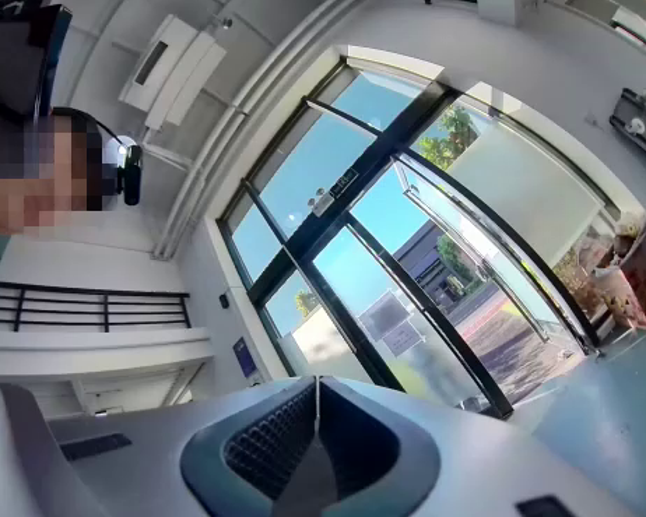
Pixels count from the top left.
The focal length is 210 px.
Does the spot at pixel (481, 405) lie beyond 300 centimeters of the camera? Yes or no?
no

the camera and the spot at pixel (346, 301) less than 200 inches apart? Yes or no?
yes

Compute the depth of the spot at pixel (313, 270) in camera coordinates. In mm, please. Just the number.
2244

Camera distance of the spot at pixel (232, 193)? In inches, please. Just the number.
125.5

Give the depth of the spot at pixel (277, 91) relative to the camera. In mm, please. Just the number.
2554

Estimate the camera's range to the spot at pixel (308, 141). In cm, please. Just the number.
262.4

